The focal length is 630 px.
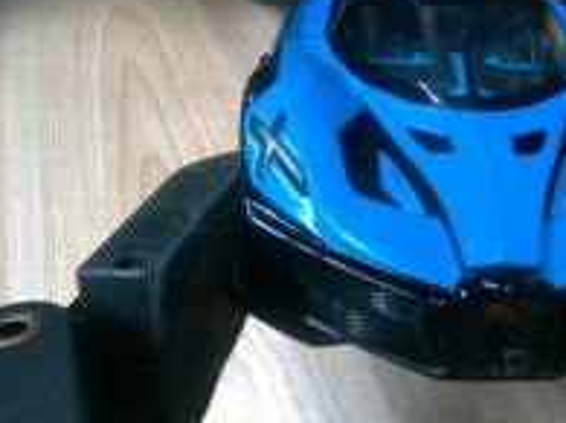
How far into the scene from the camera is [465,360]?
7.1 cm

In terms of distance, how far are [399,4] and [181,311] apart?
0.174ft

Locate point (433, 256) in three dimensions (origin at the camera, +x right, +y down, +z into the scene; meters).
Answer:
(0.017, 0.005, 0.071)

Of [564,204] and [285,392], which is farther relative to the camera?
[285,392]

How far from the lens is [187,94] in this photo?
21.4cm

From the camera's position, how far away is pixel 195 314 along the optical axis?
7.8cm

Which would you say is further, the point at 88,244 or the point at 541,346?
the point at 88,244

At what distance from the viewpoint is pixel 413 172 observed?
77mm

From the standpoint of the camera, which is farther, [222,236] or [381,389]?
[381,389]

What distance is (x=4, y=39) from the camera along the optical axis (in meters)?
0.271

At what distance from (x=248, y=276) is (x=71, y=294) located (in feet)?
0.350

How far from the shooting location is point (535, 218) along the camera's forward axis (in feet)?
0.233

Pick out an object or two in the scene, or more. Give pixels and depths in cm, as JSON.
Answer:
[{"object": "car", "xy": [471, 97], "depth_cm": 8.1}]

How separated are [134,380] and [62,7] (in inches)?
9.31

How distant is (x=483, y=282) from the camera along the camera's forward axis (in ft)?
0.220

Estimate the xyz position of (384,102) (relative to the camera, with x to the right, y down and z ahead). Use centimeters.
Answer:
(1.4, -1.5, 8.4)

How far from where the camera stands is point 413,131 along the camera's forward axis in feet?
0.263
